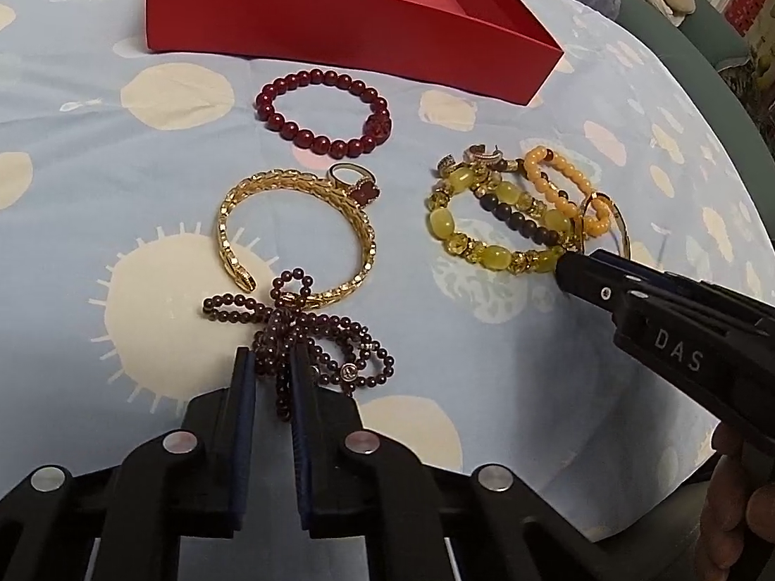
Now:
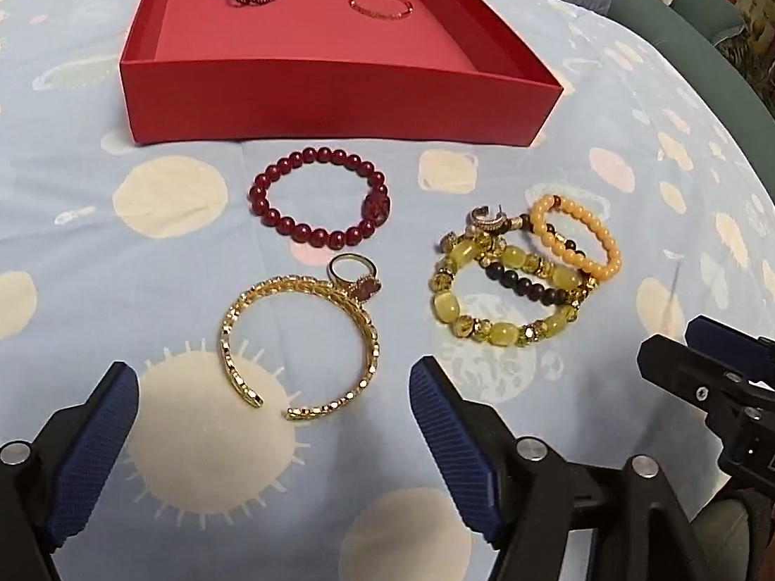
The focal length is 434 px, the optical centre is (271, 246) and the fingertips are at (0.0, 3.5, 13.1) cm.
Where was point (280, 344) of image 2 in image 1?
[275, 236]
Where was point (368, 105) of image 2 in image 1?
[378, 37]
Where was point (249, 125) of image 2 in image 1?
[260, 44]
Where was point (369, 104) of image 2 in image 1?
[378, 36]
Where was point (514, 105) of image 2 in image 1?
[516, 62]
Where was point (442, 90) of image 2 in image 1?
[448, 33]
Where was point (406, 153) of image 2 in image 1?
[409, 89]
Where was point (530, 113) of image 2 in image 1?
[530, 72]
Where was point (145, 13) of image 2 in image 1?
out of view
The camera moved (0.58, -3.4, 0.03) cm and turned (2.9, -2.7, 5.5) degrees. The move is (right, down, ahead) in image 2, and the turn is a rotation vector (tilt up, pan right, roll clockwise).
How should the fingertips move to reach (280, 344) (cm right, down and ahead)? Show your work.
Same point in image 1: (275, 236)
Lens distortion: small
Corrected for the turn = (275, 236) rotated by (-2.9, 2.7, -5.5) degrees = (296, 257)
Shift in y = 257 − 344 = -87 px
Pixels from centre = 257 − 246 = 11 px
Depth = (focal length × move down − pixels from centre × move ahead) / shift = (434 × (-3.4) − 11 × 0.03) / (-87) = (-1475.6 − 0.33) / (-87) = -1475.93 / (-87) = 17.0 cm
Right of the camera = (x − centre x) × depth / focal length = (280 − 271) × 17.0 / 434 = 0.4 cm
Down from the camera = (y − centre y) × depth / focal length = (344 − 246) × 17.0 / 434 = 3.8 cm
Offset = (right, down, depth) − fingertips = (0.4, 3.8, 17.0) − (0.0, 3.5, 13.1) = (0.4, 0.3, 3.9) cm
Between the fingers? no
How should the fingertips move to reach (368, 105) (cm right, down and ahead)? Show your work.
Same point in image 1: (378, 37)
Lens distortion: too large to triangulate
Depth by eye ≈ 20.6 cm
Right of the camera ≈ 4.9 cm
Down from the camera ≈ -7.1 cm
Offset = (right, down, depth) − fingertips = (4.9, -7.1, 20.6) − (0.0, 3.5, 13.1) = (4.9, -10.6, 7.5) cm
Between the fingers? no
